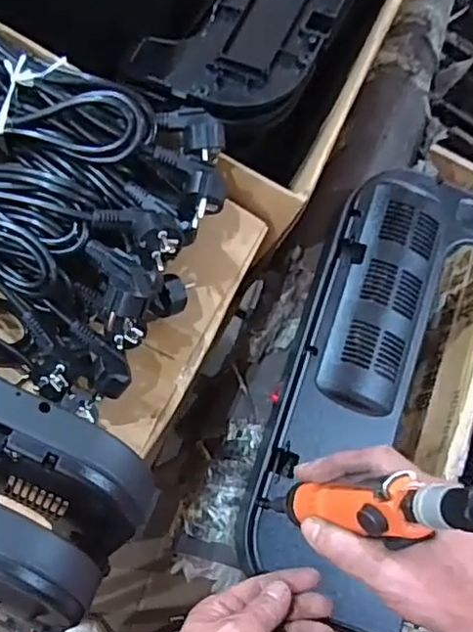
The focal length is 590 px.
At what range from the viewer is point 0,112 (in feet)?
1.682

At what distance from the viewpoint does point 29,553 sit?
0.354 meters

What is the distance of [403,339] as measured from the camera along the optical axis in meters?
0.654

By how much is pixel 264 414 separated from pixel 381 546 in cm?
25.2

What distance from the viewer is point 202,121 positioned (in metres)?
0.559

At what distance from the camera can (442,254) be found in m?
0.700

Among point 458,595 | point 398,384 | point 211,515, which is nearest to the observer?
point 458,595

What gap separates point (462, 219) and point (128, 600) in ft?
3.308

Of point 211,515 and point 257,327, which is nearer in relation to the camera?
point 211,515

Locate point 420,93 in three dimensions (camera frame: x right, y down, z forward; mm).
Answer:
(210, -254, 857)

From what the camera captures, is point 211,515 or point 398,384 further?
point 398,384

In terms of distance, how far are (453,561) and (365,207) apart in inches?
15.93

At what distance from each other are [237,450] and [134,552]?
2.626 ft

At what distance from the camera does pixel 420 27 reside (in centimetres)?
87.0

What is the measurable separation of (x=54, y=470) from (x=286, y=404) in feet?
0.930

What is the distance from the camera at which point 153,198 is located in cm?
53.3

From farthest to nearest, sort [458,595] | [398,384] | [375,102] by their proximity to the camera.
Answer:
[375,102] → [398,384] → [458,595]

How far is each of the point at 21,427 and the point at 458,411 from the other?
52.1 cm

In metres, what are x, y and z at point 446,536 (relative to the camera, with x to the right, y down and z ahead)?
(0.127, 0.141, 0.384)

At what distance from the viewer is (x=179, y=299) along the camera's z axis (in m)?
0.537

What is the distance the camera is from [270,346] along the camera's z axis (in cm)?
66.4

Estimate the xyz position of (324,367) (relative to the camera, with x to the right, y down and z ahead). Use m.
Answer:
(0.082, 0.058, 0.615)
